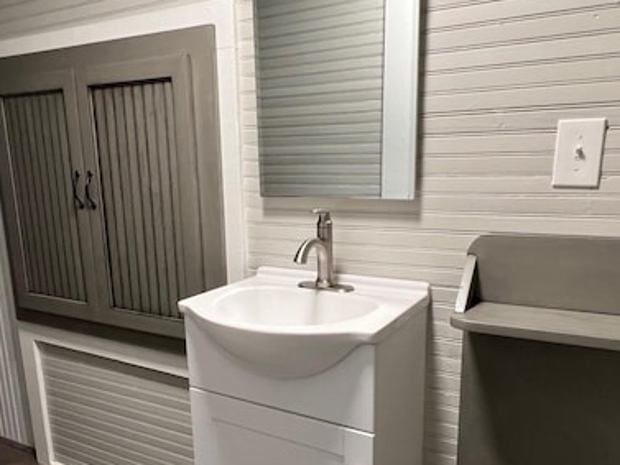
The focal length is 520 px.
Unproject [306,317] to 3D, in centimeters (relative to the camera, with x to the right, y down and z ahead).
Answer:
(-1, 24, 141)

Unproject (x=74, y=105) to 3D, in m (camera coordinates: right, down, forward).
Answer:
(-0.80, -0.42, 1.81)

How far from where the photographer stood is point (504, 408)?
4.19 ft

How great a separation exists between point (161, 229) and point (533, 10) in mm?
1199

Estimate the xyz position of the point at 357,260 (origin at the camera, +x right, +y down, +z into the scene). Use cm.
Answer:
(13, 8, 144)

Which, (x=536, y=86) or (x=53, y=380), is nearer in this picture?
(x=536, y=86)

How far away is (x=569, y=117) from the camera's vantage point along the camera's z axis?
117cm

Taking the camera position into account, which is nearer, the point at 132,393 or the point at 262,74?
the point at 262,74

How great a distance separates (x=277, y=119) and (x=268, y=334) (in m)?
0.68

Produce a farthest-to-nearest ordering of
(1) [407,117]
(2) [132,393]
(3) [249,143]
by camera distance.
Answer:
(2) [132,393] → (3) [249,143] → (1) [407,117]

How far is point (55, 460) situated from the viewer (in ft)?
7.27

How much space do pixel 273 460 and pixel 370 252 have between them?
593mm

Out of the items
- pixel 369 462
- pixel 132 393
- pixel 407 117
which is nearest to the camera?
pixel 369 462

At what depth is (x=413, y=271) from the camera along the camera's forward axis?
1363 mm

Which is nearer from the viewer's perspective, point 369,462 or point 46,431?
point 369,462

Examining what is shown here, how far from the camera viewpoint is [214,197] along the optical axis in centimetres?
161

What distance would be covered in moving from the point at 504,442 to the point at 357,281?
551 millimetres

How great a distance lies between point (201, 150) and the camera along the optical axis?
1609 mm

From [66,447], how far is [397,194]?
185 centimetres

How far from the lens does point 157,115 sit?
1.67 metres

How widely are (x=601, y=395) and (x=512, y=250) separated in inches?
15.2

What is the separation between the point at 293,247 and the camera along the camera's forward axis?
1.54 metres

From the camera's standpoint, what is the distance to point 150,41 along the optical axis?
1.64 meters
